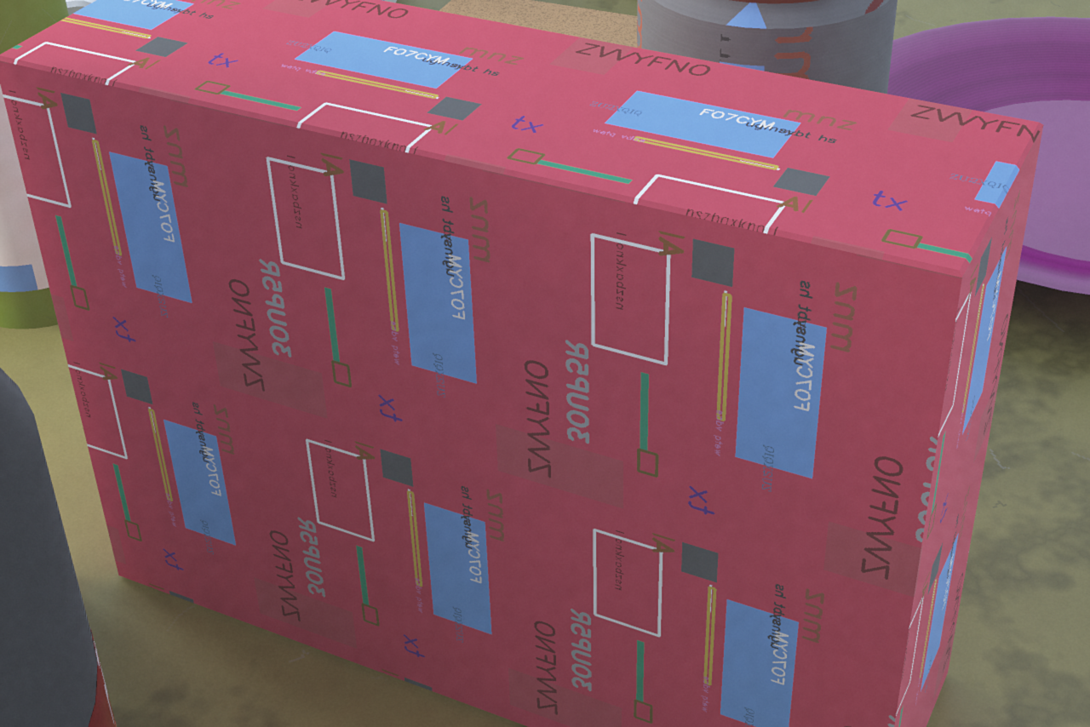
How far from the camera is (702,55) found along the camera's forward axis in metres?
0.442

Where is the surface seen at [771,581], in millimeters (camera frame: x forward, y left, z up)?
(329, -46, -45)

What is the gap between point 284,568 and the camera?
40.3cm

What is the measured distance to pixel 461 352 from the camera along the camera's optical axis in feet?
1.096

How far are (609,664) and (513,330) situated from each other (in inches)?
3.49

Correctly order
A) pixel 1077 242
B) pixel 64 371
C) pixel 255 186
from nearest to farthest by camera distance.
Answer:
pixel 255 186
pixel 64 371
pixel 1077 242

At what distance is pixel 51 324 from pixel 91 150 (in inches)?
8.03

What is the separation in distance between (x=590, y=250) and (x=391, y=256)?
4.7 cm

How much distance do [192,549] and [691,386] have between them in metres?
0.167

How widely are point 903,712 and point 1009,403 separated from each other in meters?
0.176

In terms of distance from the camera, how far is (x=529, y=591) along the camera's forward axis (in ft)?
1.198

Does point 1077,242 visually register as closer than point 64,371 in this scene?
No

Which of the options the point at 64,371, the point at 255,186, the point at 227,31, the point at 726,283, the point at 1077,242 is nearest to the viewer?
the point at 726,283

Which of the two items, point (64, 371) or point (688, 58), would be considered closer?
point (688, 58)

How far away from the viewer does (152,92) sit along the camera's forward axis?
33.5cm

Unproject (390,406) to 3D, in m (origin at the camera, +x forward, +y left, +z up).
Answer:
(0.353, 0.034, -0.009)

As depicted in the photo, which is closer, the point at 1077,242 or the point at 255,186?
the point at 255,186

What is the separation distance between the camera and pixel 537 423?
335 mm

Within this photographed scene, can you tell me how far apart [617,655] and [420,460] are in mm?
63

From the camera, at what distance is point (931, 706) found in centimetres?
38.9

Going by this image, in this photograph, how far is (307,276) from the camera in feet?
1.125

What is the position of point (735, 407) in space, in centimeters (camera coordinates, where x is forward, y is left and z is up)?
(30.9, -3.7, -0.8)

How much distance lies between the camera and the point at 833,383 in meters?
0.295
